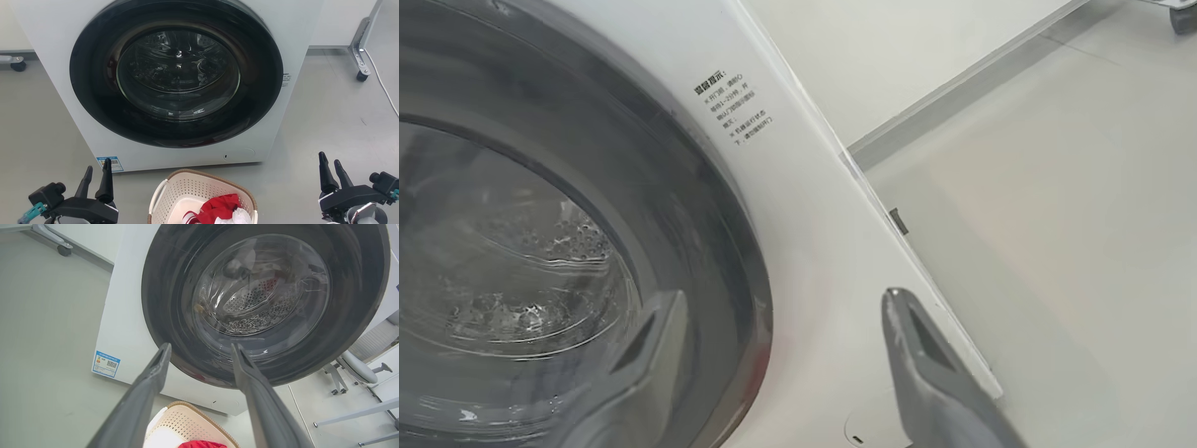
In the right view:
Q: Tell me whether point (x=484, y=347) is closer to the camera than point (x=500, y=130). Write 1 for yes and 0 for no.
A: 0
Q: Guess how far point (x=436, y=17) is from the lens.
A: About 23.4 centimeters.
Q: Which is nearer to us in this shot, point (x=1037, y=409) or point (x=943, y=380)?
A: Point (x=943, y=380).
